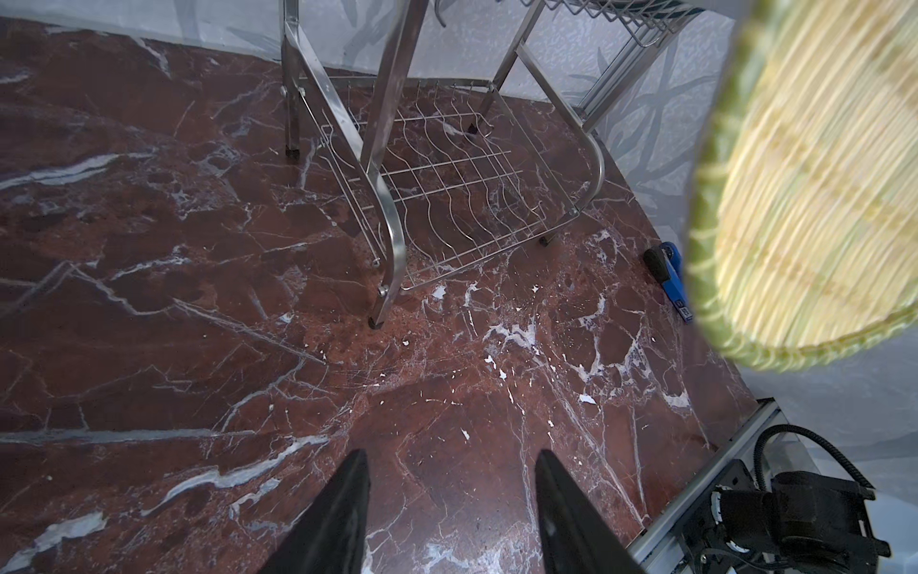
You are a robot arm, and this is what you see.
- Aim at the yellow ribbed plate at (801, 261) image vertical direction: Up
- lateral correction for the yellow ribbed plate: Right
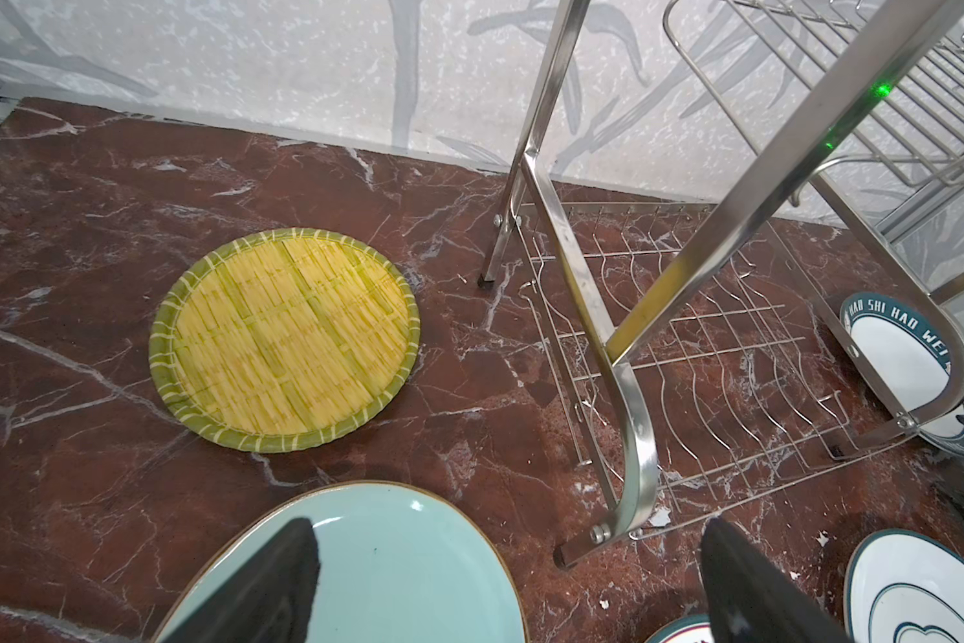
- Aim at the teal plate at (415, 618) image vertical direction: Down
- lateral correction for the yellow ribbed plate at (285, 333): Left
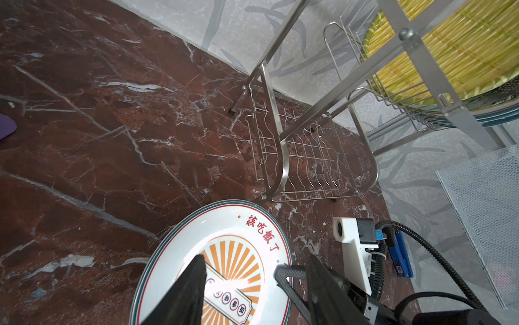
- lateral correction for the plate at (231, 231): Left
